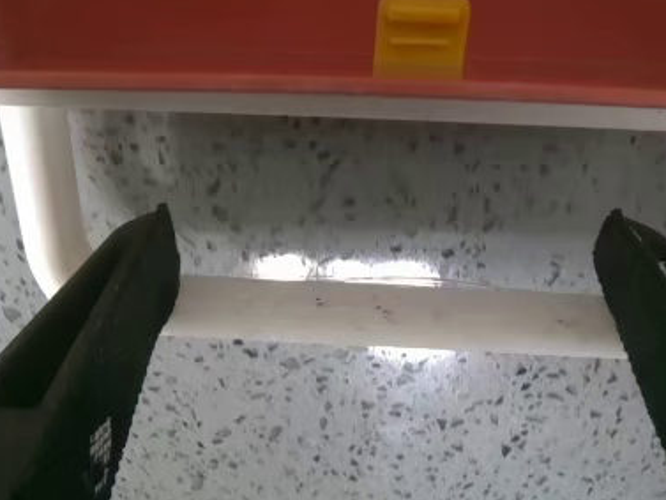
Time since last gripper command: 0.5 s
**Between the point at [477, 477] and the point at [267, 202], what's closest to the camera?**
the point at [267, 202]

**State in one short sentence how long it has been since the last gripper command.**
It has been 0.5 s since the last gripper command.

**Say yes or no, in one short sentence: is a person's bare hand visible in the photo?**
No, there is no bare hand visible in the photo.

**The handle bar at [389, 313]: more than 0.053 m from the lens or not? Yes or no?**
yes

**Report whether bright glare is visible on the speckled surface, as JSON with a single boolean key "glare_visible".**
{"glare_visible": true}

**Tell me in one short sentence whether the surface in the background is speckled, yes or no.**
Yes, the background surface is speckled.

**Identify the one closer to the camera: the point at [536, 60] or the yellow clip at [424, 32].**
the yellow clip at [424, 32]

